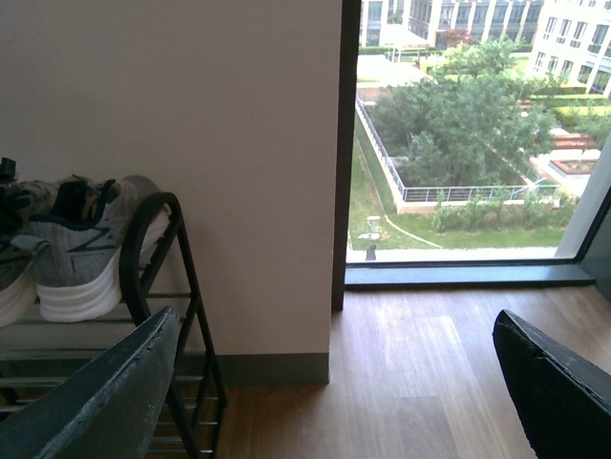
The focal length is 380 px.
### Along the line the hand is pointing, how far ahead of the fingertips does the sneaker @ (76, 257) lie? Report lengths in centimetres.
It's 23.6 centimetres.

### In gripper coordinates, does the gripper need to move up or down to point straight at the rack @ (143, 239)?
It's down.

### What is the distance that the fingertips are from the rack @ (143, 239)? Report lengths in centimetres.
Close to 38.2 centimetres.

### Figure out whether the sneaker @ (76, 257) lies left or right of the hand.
I'd say left.

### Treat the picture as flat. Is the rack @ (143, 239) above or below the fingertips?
In the picture, the rack @ (143, 239) is above the fingertips.

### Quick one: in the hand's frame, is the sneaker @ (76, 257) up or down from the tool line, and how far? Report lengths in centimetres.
Go 13.8 centimetres down.

